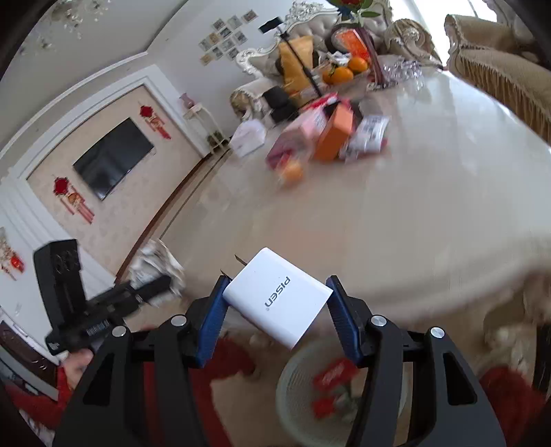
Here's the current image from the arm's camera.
How far into the scene is point (x=399, y=149), counting from the camera (metres)? Answer: Around 0.240 m.
Find the depth of point (x=361, y=377). Report lengths in metres. Answer: It's 0.359 m away.
Identify whichever of point (x=287, y=98) and point (x=128, y=214) lies farther from the camera. Answer: It would be point (x=128, y=214).
Say how far point (x=204, y=73) is from point (x=399, y=149). Report lengths in metres. Answer: 3.546 m or so.
Of point (x=205, y=108) and point (x=204, y=73), which has the smaller depth? Answer: Point (x=204, y=73), I think.
